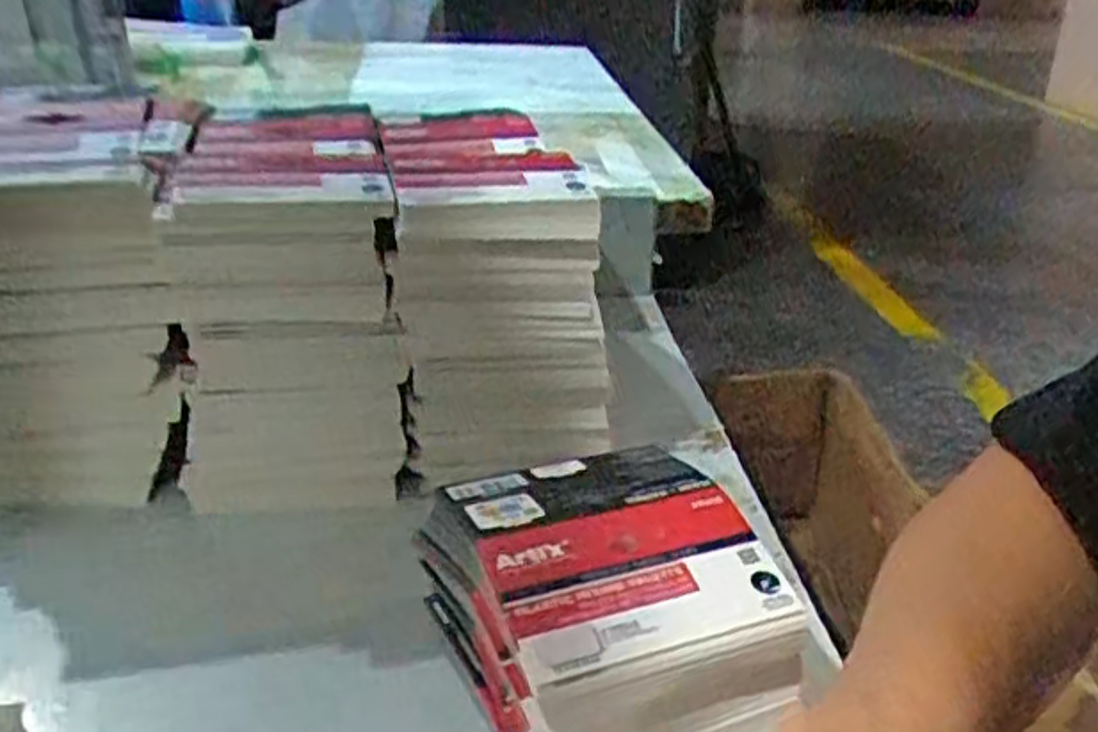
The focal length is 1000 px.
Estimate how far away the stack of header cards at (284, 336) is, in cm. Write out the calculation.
Endpoints: (297, 110), (294, 509)
Actual span: about 22.7 cm
Apparent span = sqrt((297 - 294)^2 + (509 - 110)^2) = 399 px
Depth = focal length * actual span / apparent span = 1000 * 22.7 / 399 = 56.9 cm
